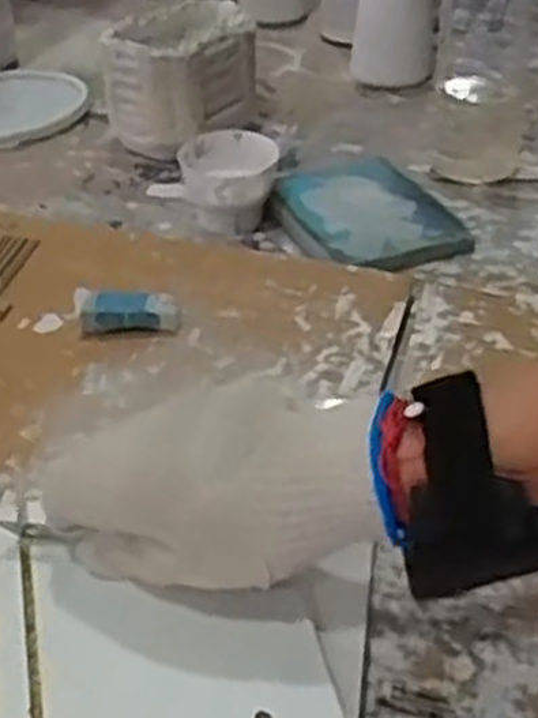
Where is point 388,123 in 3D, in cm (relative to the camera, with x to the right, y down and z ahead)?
(9.1, -18.1, 81.5)

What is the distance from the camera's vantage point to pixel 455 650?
1.387 feet

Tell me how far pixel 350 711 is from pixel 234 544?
0.075 meters

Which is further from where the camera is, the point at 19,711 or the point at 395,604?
the point at 395,604

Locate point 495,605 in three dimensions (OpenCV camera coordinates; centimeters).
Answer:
(9.2, 10.1, 44.2)

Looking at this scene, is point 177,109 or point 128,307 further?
point 177,109

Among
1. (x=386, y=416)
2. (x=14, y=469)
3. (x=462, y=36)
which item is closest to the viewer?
(x=386, y=416)

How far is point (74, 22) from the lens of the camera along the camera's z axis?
3.249 feet

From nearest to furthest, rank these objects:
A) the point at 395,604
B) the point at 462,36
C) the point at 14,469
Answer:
the point at 395,604 → the point at 14,469 → the point at 462,36

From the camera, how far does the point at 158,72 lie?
0.708 m

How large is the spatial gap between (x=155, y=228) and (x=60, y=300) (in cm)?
11.2

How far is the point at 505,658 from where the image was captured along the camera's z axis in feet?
1.377

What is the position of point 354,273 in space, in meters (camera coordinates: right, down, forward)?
(0.050, -0.051, 0.623)

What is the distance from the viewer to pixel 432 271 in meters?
0.642

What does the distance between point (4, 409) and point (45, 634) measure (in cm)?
16.6

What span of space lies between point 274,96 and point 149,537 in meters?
0.554

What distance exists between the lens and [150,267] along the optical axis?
62.9cm

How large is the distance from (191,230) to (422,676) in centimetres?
36.2

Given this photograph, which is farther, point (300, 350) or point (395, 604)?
point (300, 350)

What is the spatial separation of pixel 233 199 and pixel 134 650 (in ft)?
1.110

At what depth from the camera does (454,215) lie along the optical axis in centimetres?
68.8

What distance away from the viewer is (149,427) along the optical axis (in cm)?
39.5

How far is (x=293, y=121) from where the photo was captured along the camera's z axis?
0.814 meters
